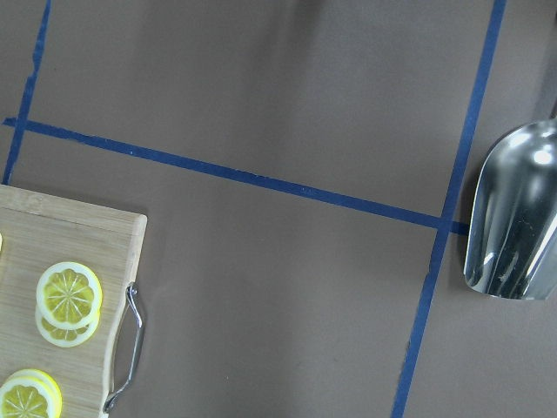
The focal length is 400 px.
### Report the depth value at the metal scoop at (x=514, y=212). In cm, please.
32.3 centimetres.

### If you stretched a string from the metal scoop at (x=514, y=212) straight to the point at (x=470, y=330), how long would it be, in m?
0.107 metres.

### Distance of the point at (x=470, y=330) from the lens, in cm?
34.6 centimetres.

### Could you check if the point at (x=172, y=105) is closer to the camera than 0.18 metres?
No.

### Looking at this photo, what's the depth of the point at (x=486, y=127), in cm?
34.7 centimetres.

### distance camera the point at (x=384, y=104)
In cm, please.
35.4 centimetres.

